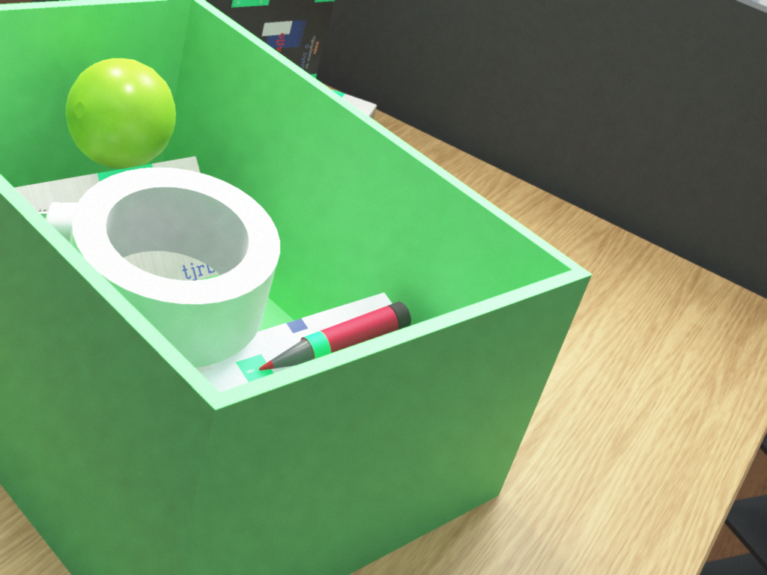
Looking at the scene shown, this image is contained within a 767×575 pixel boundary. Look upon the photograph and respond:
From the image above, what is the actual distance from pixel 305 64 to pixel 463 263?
15.43 inches

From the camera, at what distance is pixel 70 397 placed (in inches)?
21.92

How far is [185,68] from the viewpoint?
858 millimetres

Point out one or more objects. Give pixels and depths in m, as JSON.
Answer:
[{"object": "marker", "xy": [344, 335], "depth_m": 0.659}]

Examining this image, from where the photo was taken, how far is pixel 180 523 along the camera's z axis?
0.510 meters

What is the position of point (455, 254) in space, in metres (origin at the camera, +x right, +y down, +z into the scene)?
(0.043, -0.020, 0.706)

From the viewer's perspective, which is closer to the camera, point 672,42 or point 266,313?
point 266,313

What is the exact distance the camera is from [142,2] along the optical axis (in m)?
0.806

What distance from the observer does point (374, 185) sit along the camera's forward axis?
743 millimetres

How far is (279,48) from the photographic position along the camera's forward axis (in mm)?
996

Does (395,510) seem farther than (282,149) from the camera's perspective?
No

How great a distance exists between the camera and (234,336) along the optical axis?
620 millimetres

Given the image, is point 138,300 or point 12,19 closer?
point 138,300

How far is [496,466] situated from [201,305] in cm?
22.2

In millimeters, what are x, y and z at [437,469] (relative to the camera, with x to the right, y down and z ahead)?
(30, 101, 650)

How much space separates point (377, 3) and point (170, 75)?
1.158 ft

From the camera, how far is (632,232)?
1112mm

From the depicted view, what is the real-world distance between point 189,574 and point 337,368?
0.117 m
